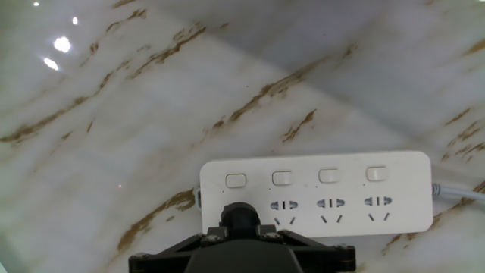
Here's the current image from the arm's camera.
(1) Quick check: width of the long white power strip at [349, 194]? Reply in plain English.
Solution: It's about 5.9 centimeters across.
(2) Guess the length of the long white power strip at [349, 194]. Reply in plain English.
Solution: About 17.2 centimeters.
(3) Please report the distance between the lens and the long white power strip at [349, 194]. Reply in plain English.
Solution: Somewhere near 25.2 centimeters.
